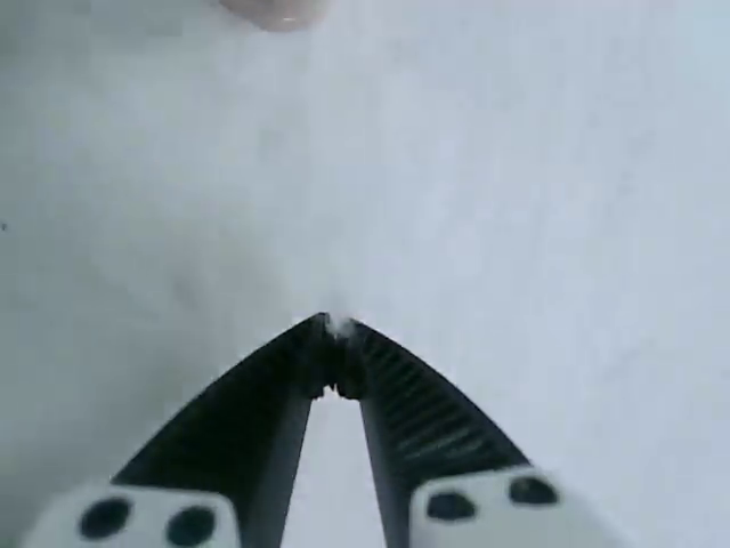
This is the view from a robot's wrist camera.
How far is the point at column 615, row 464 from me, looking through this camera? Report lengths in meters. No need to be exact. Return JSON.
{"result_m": 0.22}

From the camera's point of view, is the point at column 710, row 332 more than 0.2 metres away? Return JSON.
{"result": true}

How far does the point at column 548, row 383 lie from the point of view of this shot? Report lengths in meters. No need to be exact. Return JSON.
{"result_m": 0.21}

